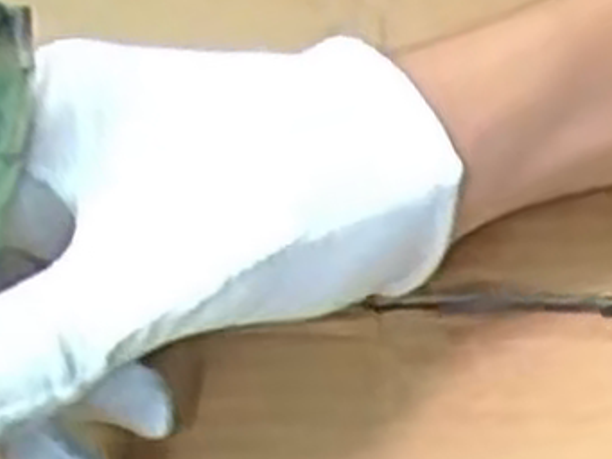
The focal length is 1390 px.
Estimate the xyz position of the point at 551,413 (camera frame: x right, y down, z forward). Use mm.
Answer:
(56, 42, 314)

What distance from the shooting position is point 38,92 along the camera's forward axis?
0.883 feet

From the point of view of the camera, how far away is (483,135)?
292mm

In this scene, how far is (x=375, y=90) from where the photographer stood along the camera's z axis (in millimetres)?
289

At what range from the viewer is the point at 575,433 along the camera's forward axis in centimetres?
31.0

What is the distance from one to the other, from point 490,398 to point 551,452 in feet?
0.062

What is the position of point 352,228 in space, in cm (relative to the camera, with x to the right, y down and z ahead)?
(0.9, 0.0, 27.1)

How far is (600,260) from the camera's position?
0.333 meters

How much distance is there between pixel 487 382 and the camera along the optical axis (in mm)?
319

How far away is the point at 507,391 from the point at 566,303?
0.027m

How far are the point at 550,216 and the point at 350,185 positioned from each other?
0.260 ft

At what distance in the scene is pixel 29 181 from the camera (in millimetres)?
271

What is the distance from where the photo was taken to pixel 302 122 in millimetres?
282

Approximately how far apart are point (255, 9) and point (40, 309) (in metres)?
0.183

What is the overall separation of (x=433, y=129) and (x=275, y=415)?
0.078 meters

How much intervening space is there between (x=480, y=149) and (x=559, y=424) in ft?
0.220

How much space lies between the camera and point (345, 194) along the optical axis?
27.4cm

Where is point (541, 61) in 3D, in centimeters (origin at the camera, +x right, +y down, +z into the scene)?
(5.0, -3.6, 30.0)
